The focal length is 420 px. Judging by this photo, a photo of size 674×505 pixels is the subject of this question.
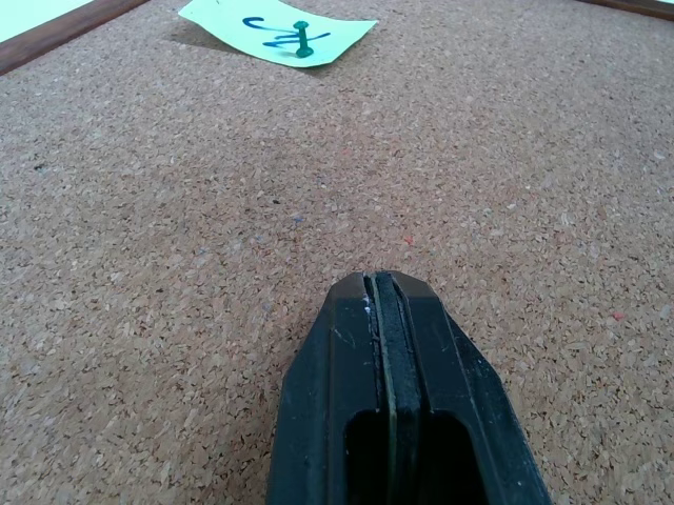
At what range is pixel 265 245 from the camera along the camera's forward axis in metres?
0.116

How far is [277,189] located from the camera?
130 mm

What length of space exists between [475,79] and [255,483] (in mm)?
172

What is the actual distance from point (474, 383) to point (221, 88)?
14.8cm

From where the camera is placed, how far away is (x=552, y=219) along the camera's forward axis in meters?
0.128

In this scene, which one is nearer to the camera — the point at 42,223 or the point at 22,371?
the point at 22,371

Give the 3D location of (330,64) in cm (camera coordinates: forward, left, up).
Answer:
(17.9, 0.3, 8.3)

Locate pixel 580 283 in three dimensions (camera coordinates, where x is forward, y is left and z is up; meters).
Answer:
(0.113, -0.067, -0.008)

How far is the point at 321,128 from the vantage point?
0.151 meters

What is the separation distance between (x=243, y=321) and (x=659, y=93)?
0.200 m

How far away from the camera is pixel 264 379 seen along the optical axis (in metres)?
0.093

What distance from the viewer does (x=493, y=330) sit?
103 millimetres

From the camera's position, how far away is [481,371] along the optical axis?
0.067 meters

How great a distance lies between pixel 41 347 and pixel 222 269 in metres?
0.045

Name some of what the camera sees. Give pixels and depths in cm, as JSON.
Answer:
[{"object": "green pushpin", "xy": [301, 39], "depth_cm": 19.0}]

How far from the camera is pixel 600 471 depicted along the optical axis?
3.31 inches

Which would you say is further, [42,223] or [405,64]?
[405,64]
